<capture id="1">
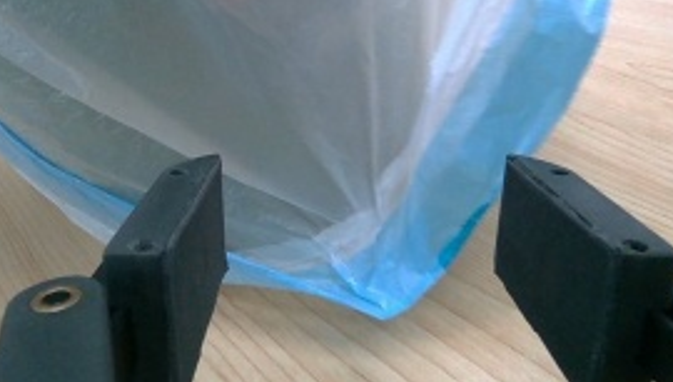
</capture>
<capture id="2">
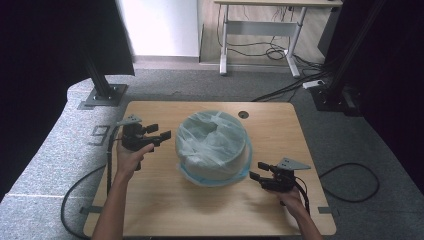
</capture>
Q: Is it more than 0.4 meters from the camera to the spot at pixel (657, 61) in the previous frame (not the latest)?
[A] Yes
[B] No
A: [B] No
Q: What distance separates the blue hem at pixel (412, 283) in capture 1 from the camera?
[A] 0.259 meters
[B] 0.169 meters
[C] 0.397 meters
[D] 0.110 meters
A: [B] 0.169 meters
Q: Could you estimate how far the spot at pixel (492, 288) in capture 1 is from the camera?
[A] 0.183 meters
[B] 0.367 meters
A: [A] 0.183 meters
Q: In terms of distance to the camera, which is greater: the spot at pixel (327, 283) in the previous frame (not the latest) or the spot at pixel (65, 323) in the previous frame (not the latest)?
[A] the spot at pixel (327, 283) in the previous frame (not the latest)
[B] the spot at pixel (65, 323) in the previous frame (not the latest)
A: [A] the spot at pixel (327, 283) in the previous frame (not the latest)
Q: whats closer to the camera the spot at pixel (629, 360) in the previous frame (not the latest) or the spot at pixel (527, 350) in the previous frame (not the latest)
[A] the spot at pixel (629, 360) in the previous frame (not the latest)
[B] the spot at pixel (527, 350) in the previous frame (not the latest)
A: [A] the spot at pixel (629, 360) in the previous frame (not the latest)
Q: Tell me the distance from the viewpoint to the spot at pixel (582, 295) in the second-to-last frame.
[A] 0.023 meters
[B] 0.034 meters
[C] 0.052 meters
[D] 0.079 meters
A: [D] 0.079 meters
